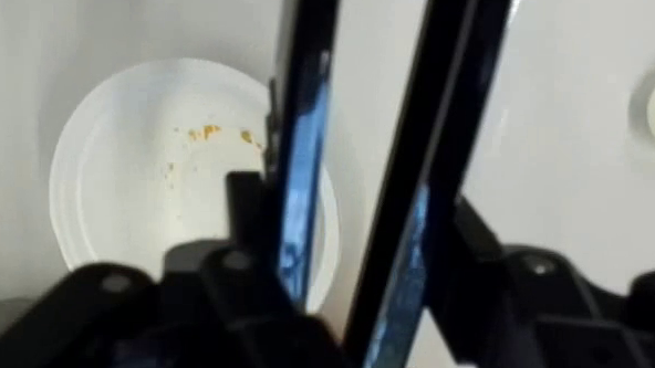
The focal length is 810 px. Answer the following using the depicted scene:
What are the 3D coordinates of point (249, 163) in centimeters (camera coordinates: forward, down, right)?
(43.5, -1.1, -4.2)

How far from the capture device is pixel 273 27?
0.416m

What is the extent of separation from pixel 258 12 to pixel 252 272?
1.017 ft

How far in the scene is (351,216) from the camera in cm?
42.9

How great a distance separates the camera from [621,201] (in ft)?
1.300

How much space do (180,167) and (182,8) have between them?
0.088m

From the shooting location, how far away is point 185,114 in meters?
0.432

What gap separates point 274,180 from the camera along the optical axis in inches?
5.70

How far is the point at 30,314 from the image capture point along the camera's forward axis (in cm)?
10.7

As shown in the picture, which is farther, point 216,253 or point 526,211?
point 526,211

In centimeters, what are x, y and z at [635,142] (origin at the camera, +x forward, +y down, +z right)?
(38.9, -1.9, 13.4)

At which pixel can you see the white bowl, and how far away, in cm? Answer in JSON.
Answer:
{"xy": [116, 165], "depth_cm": 43.1}

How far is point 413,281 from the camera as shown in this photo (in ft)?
0.508

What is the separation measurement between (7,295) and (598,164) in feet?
1.152

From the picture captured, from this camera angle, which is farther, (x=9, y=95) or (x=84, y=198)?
(x=9, y=95)

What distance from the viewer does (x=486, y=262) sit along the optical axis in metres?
0.140

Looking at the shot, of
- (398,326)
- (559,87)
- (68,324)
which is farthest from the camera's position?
(559,87)

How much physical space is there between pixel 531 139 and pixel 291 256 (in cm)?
27.3
